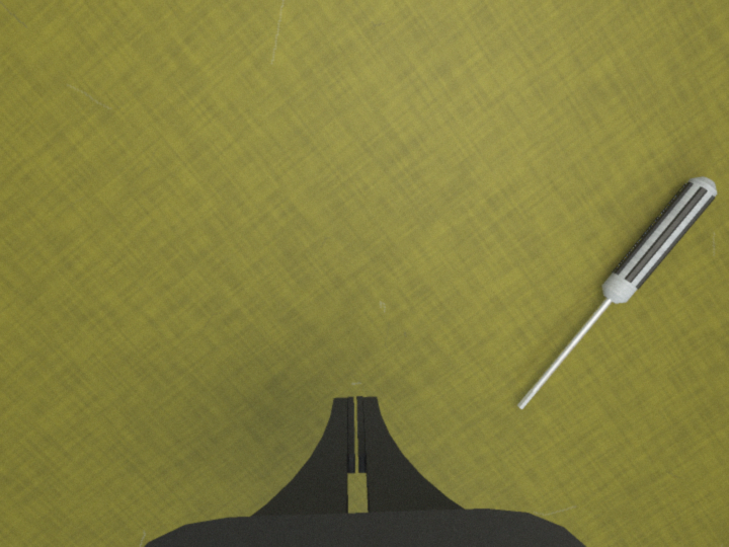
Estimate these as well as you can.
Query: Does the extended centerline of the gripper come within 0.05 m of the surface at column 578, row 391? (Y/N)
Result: N
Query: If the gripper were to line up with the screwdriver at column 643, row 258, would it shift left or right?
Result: right
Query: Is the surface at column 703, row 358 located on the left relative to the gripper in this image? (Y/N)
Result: N
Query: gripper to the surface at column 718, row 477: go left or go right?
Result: right
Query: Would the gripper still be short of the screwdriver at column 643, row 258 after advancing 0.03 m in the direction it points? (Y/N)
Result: Y
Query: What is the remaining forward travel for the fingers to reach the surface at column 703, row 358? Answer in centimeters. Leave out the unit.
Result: 7.9
